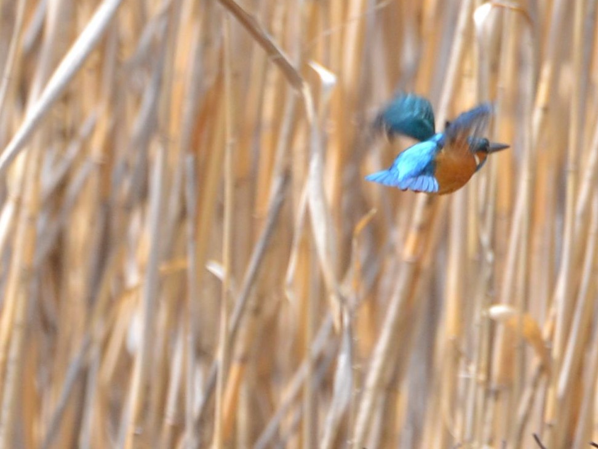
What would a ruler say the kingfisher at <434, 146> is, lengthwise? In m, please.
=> 0.142 m.
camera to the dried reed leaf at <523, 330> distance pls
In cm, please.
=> 212.3 cm.
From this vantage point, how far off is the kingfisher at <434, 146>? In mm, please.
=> 1555 mm.
